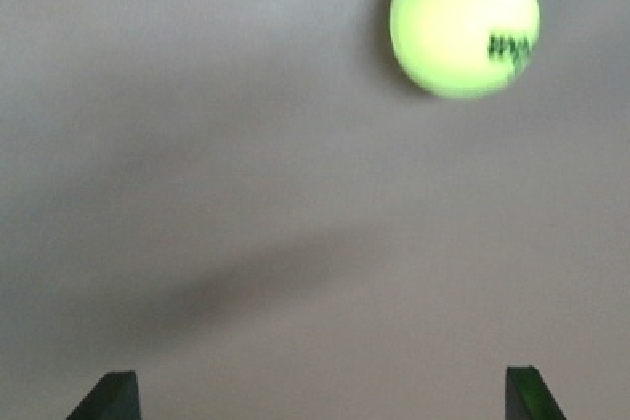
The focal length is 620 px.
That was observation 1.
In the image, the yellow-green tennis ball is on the right.
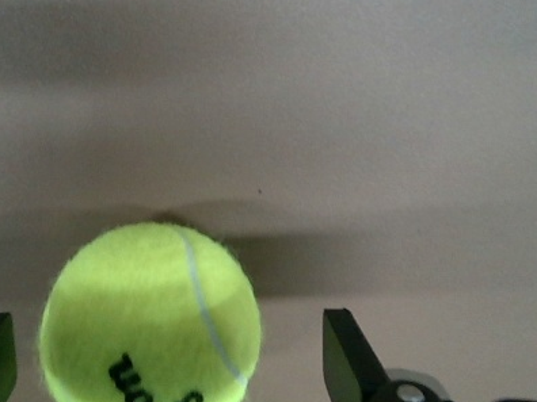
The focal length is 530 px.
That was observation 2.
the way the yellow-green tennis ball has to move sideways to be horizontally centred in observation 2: right.
